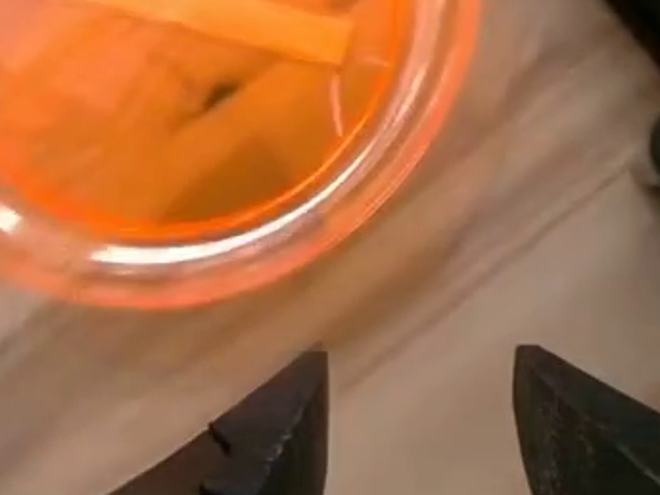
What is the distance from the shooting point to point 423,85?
0.156 m

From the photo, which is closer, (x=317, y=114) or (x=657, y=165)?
(x=657, y=165)

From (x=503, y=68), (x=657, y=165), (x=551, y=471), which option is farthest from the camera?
(x=503, y=68)

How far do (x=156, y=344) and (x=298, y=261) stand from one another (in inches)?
1.65

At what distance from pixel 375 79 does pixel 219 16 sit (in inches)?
1.71

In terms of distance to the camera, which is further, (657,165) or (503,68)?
(503,68)

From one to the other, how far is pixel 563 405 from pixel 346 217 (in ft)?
0.279

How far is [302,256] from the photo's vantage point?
0.157 metres

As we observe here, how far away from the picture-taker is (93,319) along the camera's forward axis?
0.163 meters

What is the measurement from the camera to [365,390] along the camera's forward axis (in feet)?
0.503

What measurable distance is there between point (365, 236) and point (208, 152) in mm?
46

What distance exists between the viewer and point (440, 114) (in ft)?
0.511

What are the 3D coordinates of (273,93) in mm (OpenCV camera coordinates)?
(-14, -39, 161)

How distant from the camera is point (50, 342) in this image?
16.3cm

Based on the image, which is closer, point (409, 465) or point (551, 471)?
point (551, 471)

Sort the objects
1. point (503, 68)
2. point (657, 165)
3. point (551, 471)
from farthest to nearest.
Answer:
point (503, 68) > point (657, 165) > point (551, 471)

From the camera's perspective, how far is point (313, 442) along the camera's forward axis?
0.084 m

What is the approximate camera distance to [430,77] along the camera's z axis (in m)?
0.156

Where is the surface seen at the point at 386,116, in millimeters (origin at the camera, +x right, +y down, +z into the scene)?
(14, -33, 157)

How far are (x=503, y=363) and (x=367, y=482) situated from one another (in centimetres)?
4.5

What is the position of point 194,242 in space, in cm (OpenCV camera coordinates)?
(-3.3, -0.1, 15.8)

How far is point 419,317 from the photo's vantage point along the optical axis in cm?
15.3

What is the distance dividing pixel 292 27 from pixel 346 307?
7.2 cm
